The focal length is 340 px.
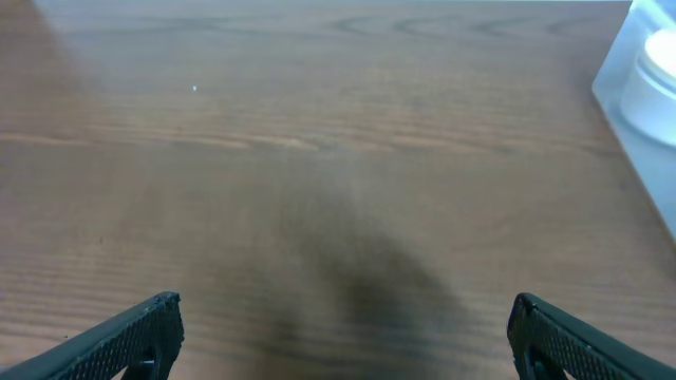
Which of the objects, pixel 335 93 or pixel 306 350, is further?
pixel 335 93

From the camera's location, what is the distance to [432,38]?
447 millimetres

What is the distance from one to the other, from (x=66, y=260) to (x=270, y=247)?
0.15 m

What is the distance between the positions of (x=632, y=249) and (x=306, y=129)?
0.28m

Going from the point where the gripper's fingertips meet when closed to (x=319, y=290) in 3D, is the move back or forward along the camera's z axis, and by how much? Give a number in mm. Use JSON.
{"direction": "forward", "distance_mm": 132}

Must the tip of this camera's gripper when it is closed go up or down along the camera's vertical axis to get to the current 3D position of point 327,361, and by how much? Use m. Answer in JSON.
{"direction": "down", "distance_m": 0.066}

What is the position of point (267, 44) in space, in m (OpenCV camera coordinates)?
(-0.094, -0.190, 0.445)

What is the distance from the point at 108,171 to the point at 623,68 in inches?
19.26

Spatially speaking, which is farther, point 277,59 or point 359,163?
point 277,59

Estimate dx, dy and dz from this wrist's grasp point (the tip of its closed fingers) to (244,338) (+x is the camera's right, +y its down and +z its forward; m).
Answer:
(-0.057, 0.056, 0.112)

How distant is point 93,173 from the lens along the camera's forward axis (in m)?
0.30

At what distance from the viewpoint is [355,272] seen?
0.769 ft

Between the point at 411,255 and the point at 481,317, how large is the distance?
0.06 metres

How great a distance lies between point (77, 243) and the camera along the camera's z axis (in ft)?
0.83

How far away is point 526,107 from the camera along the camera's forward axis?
0.35 meters

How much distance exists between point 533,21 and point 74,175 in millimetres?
580

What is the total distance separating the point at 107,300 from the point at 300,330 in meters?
0.13

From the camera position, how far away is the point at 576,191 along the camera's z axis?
27.7 cm

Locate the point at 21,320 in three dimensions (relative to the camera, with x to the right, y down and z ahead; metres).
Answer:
(-0.203, 0.083, 0.217)

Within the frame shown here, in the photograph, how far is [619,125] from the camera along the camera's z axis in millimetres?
322

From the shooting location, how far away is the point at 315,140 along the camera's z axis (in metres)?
0.32

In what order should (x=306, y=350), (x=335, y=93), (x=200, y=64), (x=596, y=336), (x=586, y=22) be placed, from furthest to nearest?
1. (x=586, y=22)
2. (x=200, y=64)
3. (x=335, y=93)
4. (x=306, y=350)
5. (x=596, y=336)

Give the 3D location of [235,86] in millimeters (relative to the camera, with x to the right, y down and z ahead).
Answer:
(-118, -118, 384)

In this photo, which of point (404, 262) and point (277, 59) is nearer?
point (404, 262)

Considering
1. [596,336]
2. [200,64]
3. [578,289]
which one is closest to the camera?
[596,336]

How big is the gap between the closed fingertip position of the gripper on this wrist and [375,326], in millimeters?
128

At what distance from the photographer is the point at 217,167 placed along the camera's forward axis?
0.30m
